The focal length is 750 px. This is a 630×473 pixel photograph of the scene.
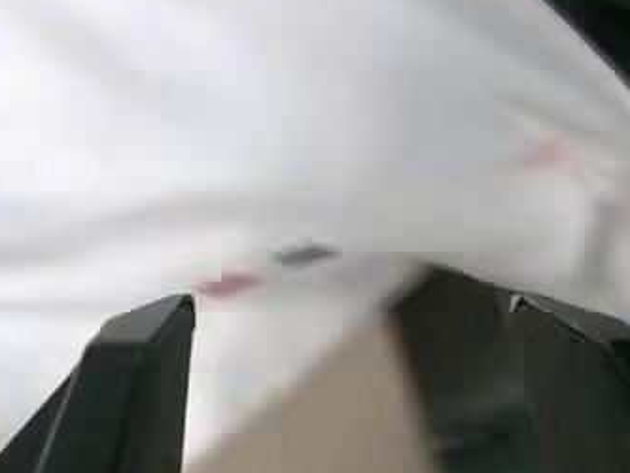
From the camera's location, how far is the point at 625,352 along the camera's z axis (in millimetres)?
78

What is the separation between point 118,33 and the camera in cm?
21.5

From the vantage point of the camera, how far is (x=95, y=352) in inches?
3.02

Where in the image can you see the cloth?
[150, 112]

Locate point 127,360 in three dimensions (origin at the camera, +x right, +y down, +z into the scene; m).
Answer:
(-0.019, 0.013, 0.075)

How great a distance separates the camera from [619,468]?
74 millimetres

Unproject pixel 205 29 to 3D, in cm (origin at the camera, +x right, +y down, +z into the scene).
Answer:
(-3.1, -5.9, 21.5)

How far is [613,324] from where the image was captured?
0.086 m

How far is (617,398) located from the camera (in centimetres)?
7.5

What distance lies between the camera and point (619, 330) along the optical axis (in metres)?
0.083

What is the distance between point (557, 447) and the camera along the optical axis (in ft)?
0.299
